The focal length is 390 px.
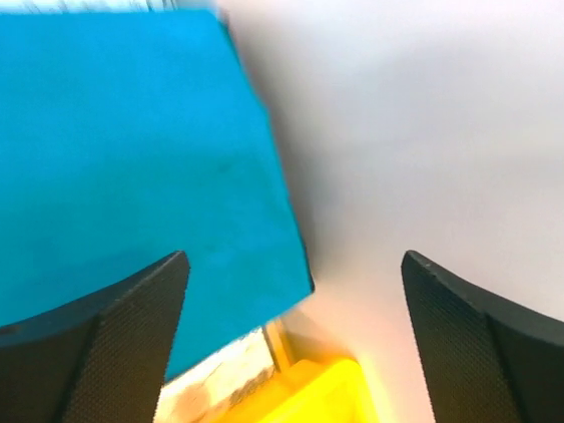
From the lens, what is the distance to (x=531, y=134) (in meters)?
0.16

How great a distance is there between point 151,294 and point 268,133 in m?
0.15

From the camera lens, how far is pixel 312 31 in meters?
0.24

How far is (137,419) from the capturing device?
106mm

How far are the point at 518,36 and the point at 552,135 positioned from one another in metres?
0.04

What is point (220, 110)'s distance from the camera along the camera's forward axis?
22.9 centimetres

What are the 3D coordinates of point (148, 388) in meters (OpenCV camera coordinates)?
(-0.038, 0.051, 0.114)

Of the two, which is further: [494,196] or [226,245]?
[226,245]

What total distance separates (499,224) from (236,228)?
14.2cm

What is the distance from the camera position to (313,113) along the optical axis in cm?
27.0

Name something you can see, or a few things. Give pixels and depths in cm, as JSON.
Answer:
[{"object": "teal shirt", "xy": [107, 144], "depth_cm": 20.4}]

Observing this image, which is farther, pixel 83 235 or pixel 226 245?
pixel 226 245

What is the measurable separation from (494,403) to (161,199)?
0.593 ft

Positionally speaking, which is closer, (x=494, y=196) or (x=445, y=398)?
(x=445, y=398)

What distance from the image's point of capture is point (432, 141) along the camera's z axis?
203 millimetres

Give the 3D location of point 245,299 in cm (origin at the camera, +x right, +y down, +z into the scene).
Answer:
(-2.2, 5.4, 24.6)

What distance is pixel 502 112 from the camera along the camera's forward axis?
0.17 m

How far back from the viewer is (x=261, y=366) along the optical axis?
33.6 cm
